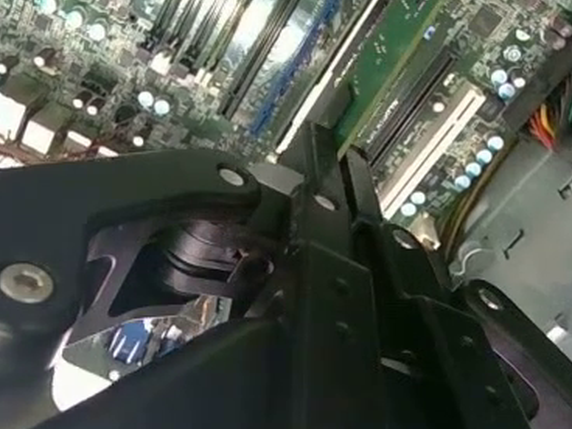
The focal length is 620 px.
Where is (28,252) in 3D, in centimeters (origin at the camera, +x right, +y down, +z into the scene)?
(-3.3, 0.5, 7.8)

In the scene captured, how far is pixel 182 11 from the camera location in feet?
0.986

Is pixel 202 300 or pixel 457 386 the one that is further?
pixel 202 300

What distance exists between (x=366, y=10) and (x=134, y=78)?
0.145 m

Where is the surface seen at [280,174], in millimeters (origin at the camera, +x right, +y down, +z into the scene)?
(-1, -9, 139)

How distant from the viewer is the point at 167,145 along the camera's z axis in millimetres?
343

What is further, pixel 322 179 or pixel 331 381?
pixel 322 179

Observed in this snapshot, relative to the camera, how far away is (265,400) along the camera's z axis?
0.078 m

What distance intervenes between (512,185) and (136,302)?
0.827 feet

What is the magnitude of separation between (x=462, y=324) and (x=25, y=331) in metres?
0.067

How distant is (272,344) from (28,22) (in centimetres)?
28.4

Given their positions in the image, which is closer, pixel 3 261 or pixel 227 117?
pixel 3 261

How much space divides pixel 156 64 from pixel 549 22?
0.625ft

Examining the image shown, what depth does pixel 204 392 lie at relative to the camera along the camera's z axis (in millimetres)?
75

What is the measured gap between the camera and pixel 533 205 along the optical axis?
11.36 inches

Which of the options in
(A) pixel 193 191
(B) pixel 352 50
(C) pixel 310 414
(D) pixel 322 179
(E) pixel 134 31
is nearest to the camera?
(C) pixel 310 414

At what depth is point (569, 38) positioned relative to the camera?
28.6 cm

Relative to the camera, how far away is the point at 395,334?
0.355 ft

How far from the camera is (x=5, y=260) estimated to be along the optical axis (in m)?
0.075

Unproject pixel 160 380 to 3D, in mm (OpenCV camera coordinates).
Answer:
(-15, 20, 75)

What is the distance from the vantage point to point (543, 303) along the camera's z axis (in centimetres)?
25.1

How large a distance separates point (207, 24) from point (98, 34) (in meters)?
0.056

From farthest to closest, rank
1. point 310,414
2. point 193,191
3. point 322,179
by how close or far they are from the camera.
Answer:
1. point 322,179
2. point 193,191
3. point 310,414
